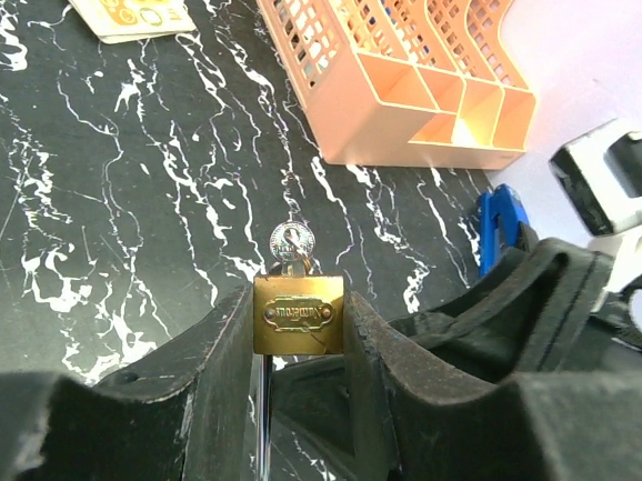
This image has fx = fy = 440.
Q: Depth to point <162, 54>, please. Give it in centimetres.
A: 39.3
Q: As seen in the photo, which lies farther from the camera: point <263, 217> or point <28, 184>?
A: point <263, 217>
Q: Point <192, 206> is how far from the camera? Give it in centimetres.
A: 33.2
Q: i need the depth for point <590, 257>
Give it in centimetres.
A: 12.1
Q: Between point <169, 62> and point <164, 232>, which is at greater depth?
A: point <169, 62>
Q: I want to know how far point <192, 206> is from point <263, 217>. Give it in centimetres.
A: 6.0
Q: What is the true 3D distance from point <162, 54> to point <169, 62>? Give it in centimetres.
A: 1.0
